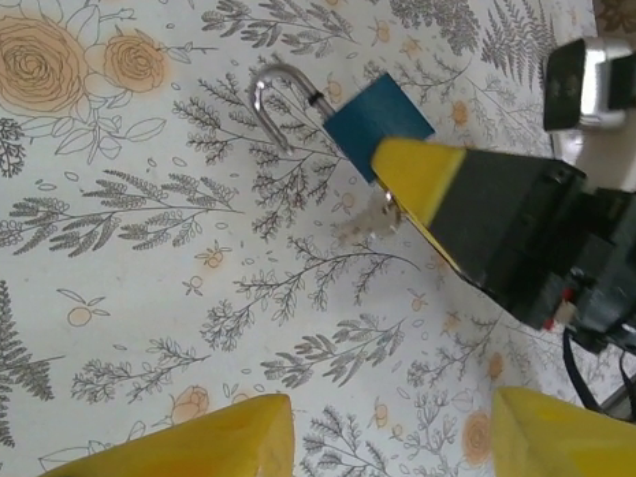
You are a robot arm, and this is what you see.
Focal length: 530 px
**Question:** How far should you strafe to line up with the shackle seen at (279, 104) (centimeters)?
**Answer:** 6.1 left

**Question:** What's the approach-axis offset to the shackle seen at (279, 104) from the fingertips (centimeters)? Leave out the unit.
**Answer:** 22.9

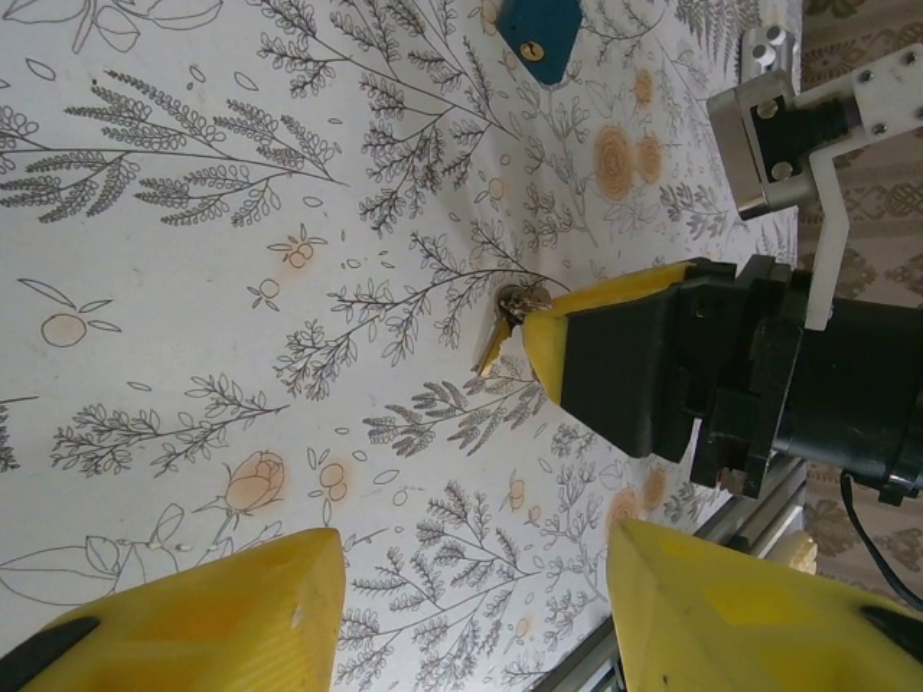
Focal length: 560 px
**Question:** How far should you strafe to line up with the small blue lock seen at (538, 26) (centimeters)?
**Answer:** 2.7 right

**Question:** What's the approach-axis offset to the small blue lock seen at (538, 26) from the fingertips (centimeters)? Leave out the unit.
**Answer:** 19.1

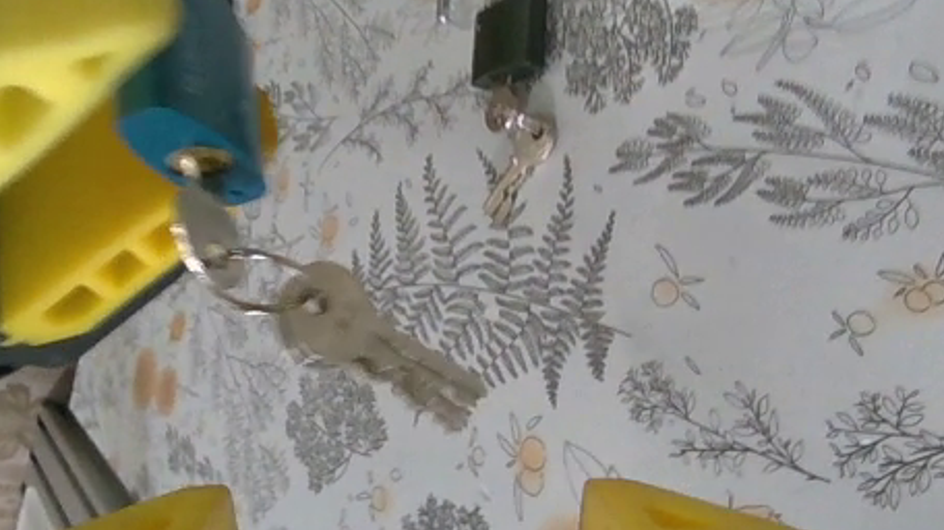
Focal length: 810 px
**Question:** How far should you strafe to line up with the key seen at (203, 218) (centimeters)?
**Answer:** 3.3 left

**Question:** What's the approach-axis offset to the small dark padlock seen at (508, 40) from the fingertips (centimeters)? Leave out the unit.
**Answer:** 20.5

